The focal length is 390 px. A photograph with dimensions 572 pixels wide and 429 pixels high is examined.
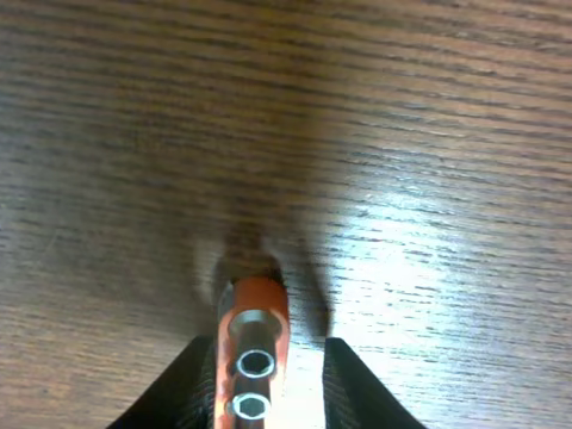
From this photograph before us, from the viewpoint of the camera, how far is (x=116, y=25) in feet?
0.224

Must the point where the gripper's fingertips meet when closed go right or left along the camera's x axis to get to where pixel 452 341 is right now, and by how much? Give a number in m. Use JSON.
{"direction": "right", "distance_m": 0.050}

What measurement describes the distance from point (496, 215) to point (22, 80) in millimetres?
103

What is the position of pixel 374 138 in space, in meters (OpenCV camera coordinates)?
(0.018, -0.016, 0.080)

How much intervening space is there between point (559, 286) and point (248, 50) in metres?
0.093

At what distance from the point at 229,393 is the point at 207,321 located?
0.020 m

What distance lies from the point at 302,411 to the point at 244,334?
47 millimetres

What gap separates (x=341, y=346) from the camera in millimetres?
85

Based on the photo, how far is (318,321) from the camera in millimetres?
99

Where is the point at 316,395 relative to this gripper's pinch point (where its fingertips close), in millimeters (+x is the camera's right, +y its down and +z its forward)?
(14, 17, 16)

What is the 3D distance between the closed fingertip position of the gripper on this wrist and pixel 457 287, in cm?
5.0

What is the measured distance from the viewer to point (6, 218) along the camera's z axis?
0.082 m

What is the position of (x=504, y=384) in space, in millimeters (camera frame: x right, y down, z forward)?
(62, 48, 113)

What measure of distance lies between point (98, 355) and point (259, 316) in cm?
4.9

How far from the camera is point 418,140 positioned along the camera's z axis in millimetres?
81

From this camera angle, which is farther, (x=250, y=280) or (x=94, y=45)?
(x=250, y=280)

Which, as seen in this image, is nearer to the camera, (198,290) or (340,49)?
(340,49)

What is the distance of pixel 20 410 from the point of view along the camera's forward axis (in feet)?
0.349

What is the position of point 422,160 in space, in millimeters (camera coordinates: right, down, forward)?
(29, -11, 83)

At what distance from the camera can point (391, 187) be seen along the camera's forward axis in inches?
3.36

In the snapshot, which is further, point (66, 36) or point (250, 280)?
point (250, 280)

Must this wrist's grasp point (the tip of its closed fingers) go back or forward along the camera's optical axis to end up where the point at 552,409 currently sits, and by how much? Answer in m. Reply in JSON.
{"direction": "forward", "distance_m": 0.024}

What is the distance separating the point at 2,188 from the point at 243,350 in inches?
2.44

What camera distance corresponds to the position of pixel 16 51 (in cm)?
6.9

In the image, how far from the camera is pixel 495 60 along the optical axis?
0.076m
